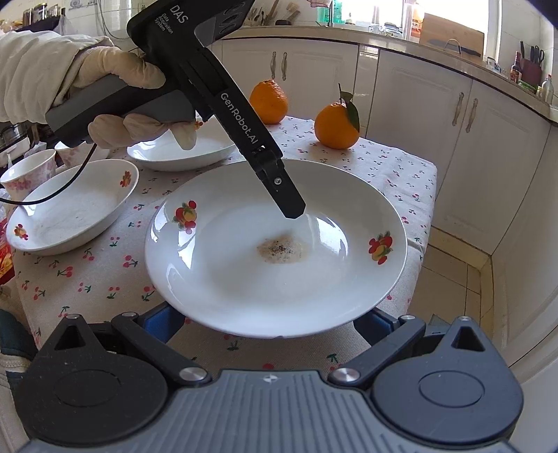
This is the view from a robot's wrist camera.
<question>Is point (164, 95) less than 0.07 meters away from where the picture was taken? True or false?</question>
<answer>false</answer>
<question>Estimate the distance that separates point (90, 339) and point (439, 166). Give it in meters. Digits only.</question>
<answer>1.14</answer>
<question>whats closer to the camera point (280, 114) or point (481, 147)</question>
<answer>point (280, 114)</answer>
<question>Depth comparison between point (90, 339) and point (439, 166): which is farther?</question>
<answer>point (439, 166)</answer>
<question>Are the camera and point (305, 340) separated by more than 0.4 meters? True or false?</question>
<answer>false</answer>
<question>the depth at point (435, 86), in meters? Digits only.</question>
<answer>0.70</answer>
